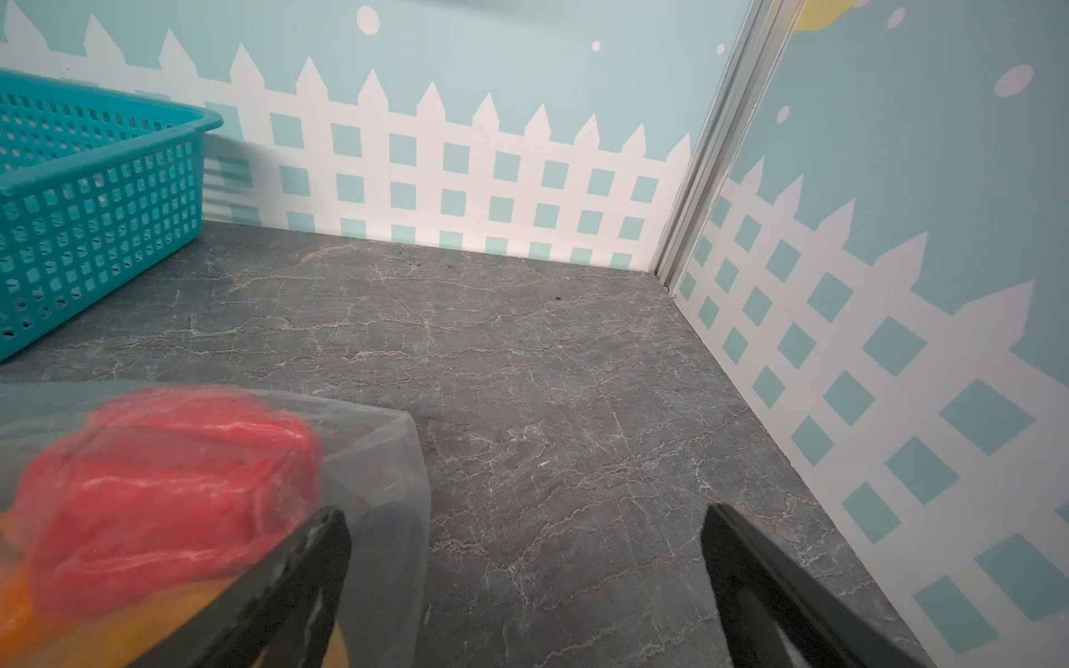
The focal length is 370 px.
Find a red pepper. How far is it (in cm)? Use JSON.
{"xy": [157, 502], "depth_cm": 10.8}
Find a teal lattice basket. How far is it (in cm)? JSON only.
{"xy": [102, 154], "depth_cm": 23.5}
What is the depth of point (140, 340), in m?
0.263
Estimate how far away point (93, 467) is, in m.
0.108
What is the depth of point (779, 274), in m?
0.367
